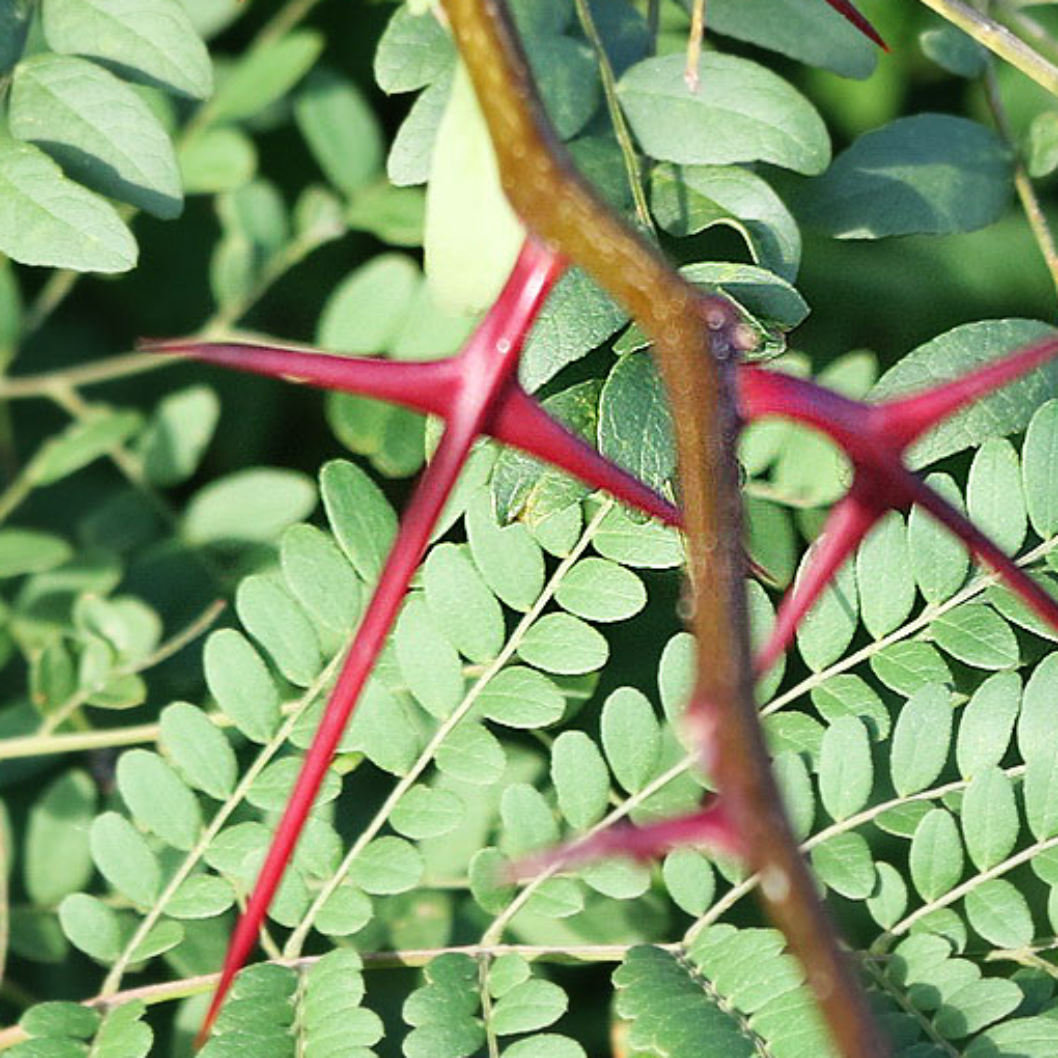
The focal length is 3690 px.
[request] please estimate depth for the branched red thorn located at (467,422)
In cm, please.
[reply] 31.8 centimetres
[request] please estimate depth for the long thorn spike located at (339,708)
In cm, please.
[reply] 32.1 centimetres
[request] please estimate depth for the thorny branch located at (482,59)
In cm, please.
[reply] 31.8 centimetres
